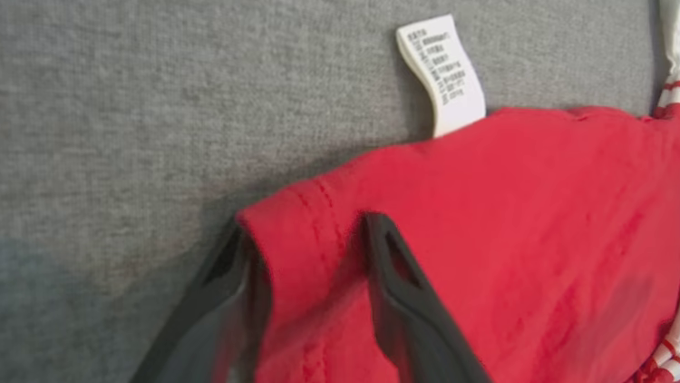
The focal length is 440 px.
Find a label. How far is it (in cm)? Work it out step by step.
Pixel: (442, 74)
Opposite edges: (421, 21), (463, 126)
Apparent size = √((463 − 421)² + (126 − 21)²) = 113 px
Real size ≈ 3.0 cm
Distance from the camera = focal length × real size / apparent size = 440 × 3.0 / 113 = 11.7 cm
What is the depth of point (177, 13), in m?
0.080
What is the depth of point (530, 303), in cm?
16.7
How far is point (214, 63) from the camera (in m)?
0.086
